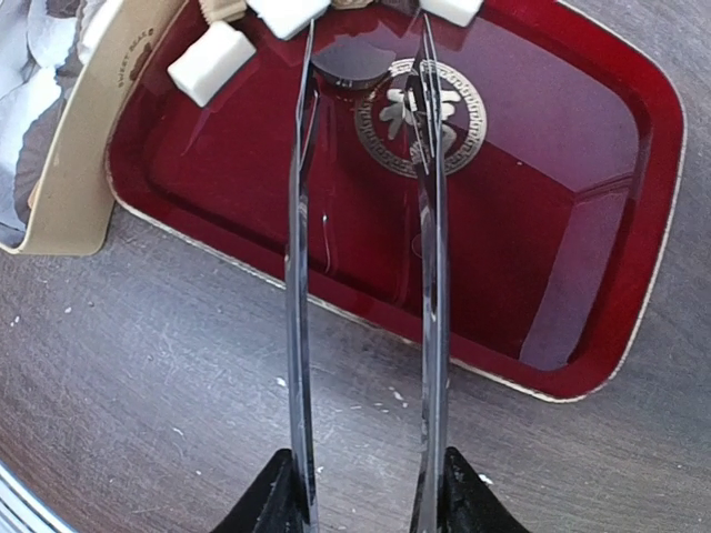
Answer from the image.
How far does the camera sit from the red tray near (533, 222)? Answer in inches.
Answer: 5.8 inches
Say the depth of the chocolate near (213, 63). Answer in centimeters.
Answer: 13.5 centimeters
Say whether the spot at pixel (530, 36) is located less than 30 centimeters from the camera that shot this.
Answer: Yes
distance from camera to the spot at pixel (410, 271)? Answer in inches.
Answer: 5.8 inches
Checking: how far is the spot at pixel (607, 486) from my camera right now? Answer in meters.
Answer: 0.148 meters
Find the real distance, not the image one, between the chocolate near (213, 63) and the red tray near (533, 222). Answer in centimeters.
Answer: 15.1 centimeters
